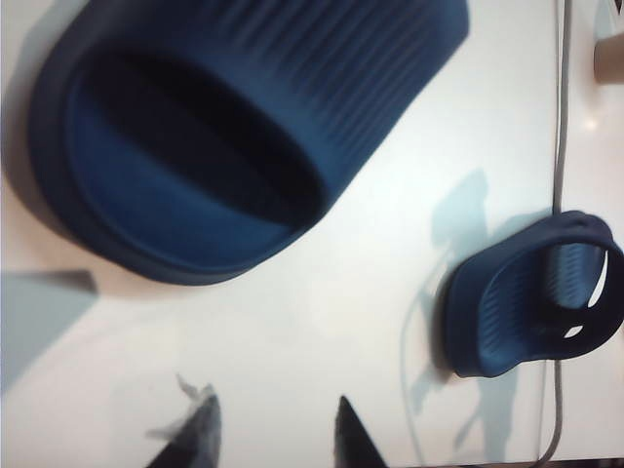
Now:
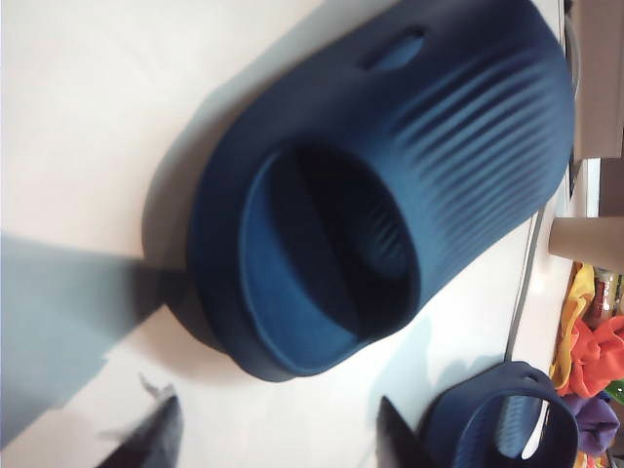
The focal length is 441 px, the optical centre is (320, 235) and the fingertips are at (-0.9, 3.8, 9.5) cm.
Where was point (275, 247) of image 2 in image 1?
[147, 161]
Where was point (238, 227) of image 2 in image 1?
[69, 153]
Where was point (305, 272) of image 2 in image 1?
[201, 179]
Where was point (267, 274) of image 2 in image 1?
[142, 191]
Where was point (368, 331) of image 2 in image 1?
[302, 219]
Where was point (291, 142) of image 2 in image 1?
[94, 53]
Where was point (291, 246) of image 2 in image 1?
[168, 157]
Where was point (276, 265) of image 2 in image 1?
[155, 178]
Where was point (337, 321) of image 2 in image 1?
[262, 216]
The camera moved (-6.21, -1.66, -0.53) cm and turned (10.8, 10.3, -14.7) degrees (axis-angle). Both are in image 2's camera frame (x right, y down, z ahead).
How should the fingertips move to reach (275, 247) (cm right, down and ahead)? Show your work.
In image 1: (147, 161)
Lens distortion: small
Without the rotation = (147, 161) rotated by (-10.8, -10.3, 14.7) degrees = (70, 187)
Shift in x = 70 - 275 = -205 px
Pixels from centre = 70 - 320 = -250 px
Depth = (focal length * move right - pixels from centre * move ahead) / shift = (441 * (-6.21) - (-250) * (-0.53)) / (-205) = (-2738.61 - 132.5) / (-205) = -2871.11 / (-205) = 14.0 cm
Right of the camera = (x - centre x) * depth / focal length = (275 - 320) * 14.0 / 441 = -1.4 cm
Down from the camera = (y - centre y) * depth / focal length = (247 - 235) * 14.0 / 441 = 0.4 cm
From the fingertips = (right, down, depth) - fingertips = (-1.4, 0.4, 14.0) - (-0.9, 3.8, 9.5) = (-0.5, -3.4, 4.5) cm
Between the fingers? no
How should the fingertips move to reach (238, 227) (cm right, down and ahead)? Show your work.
In image 1: (69, 153)
Lens distortion: small
Without the rotation = (69, 153) rotated by (-10.8, -10.3, 14.7) degrees = (-15, 155)
Shift in x = -15 - 238 = -253 px
Pixels from centre = -15 - 320 = -335 px
Depth = (focal length * move right - pixels from centre * move ahead) / shift = (441 * (-6.21) - (-335) * (-0.53)) / (-253) = (-2738.61 - 177.55) / (-253) = -2916.16 / (-253) = 11.5 cm
Right of the camera = (x - centre x) * depth / focal length = (238 - 320) * 11.5 / 441 = -2.1 cm
Down from the camera = (y - centre y) * depth / focal length = (227 - 235) * 11.5 / 441 = -0.2 cm
From the fingertips = (right, down, depth) - fingertips = (-2.1, -0.2, 11.5) - (-0.9, 3.8, 9.5) = (-1.2, -4.0, 2.0) cm
Between the fingers? no
